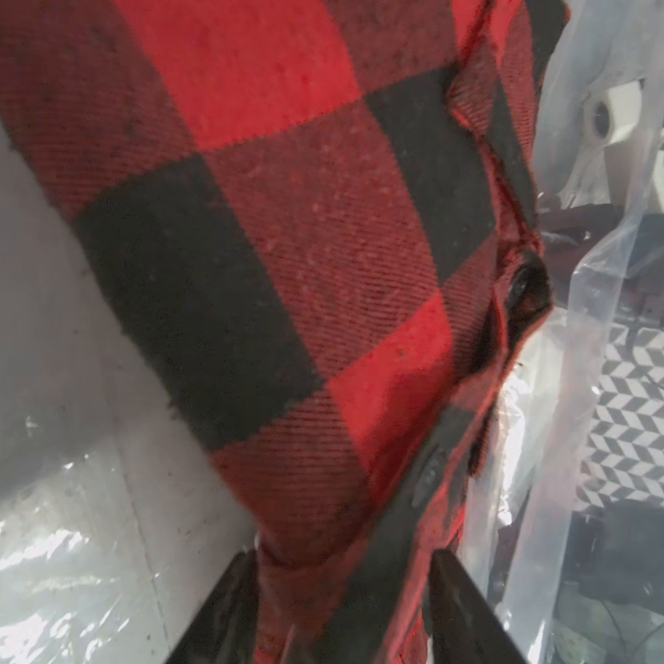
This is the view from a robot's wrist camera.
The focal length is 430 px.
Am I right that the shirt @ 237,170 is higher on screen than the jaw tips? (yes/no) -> yes
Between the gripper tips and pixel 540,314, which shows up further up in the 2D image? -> pixel 540,314
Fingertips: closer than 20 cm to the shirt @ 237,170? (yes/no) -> yes
